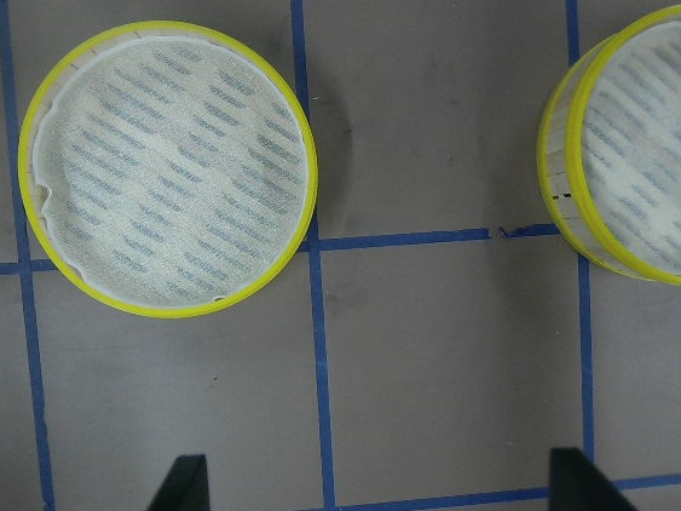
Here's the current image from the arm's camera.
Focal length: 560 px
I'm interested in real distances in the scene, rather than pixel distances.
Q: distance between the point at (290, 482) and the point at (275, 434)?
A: 4.6 cm
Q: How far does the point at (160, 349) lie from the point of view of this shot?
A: 48.2 cm
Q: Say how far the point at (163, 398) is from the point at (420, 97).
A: 34.2 cm
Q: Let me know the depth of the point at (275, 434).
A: 49.3 cm
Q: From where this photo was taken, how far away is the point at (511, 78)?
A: 48.4 cm
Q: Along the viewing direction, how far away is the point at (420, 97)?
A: 48.0 cm
